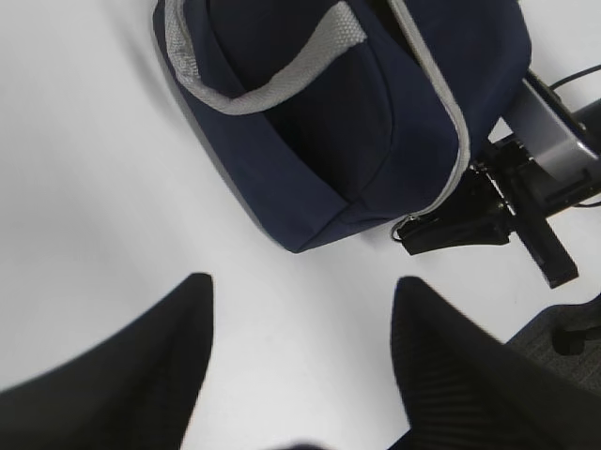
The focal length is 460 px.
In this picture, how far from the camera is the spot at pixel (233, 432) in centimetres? 36.8 centimeters
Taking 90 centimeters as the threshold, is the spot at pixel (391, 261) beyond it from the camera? No
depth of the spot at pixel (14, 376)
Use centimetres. 32.4 centimeters
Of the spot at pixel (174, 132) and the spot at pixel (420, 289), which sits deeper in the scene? The spot at pixel (174, 132)
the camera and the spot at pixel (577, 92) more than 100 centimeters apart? No
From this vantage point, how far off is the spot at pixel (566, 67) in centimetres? 50.7 centimeters
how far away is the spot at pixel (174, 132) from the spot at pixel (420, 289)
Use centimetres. 30.7 centimeters
